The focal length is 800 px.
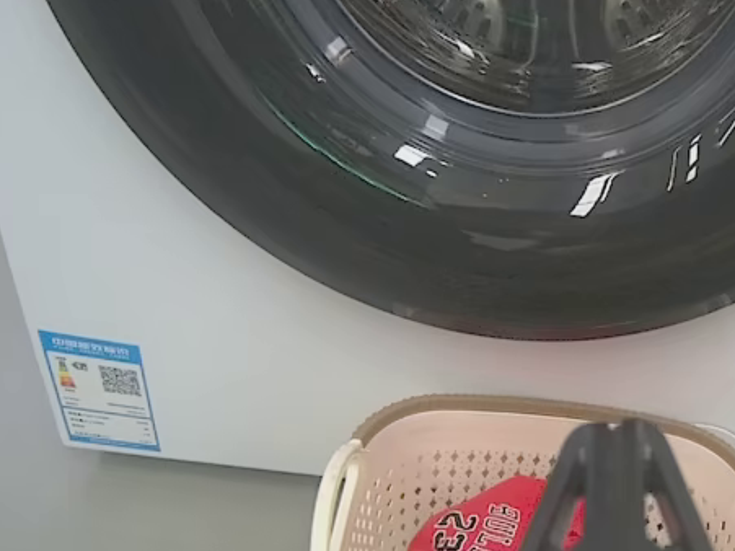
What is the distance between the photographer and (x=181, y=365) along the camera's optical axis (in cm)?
62.0

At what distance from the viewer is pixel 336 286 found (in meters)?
0.517

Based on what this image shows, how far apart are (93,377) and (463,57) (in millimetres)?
347

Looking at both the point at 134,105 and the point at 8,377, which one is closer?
the point at 134,105

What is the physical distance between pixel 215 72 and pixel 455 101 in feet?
0.456

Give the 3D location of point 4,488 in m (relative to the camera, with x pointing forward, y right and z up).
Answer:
(0.683, -0.260, -0.160)

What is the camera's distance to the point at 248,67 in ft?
1.523

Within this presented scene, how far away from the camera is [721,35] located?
1.406 ft

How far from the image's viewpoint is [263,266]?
1.825 feet

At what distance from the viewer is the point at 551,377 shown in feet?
1.846

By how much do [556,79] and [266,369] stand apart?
0.940 feet

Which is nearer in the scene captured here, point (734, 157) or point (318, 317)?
point (734, 157)

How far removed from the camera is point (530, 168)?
1.638 ft

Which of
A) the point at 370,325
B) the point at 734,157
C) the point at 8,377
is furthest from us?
the point at 8,377

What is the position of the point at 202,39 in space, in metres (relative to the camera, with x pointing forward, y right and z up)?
(0.451, -0.079, 0.117)

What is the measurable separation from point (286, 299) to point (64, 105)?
165 mm

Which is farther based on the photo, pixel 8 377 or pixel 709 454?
pixel 8 377

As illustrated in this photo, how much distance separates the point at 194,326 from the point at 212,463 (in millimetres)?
155

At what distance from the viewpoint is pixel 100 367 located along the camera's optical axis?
633 millimetres

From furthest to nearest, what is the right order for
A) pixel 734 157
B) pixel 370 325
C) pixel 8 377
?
pixel 8 377 > pixel 370 325 > pixel 734 157

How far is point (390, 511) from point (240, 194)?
0.249 m

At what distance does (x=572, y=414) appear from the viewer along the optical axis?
22.39 inches

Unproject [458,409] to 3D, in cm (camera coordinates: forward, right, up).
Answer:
(57.4, 6.3, -9.7)
